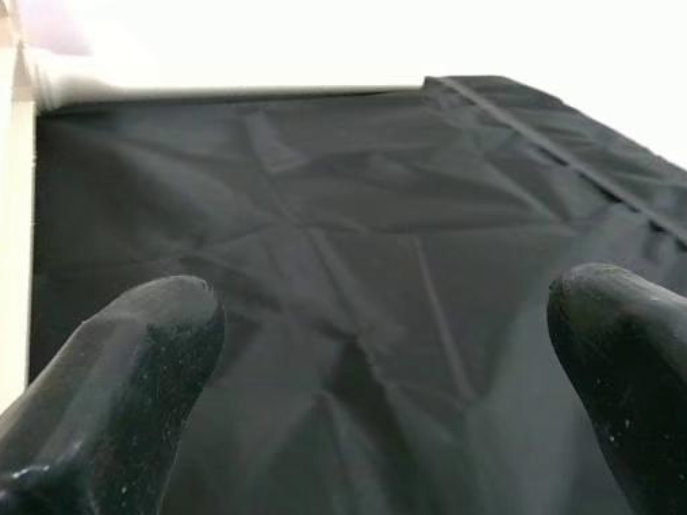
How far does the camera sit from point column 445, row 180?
0.413 m

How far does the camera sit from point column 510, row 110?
0.545 m

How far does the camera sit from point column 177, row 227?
0.341 m

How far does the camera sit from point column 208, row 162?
0.405 m

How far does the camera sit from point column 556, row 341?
0.098 m

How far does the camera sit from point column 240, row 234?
0.339 m

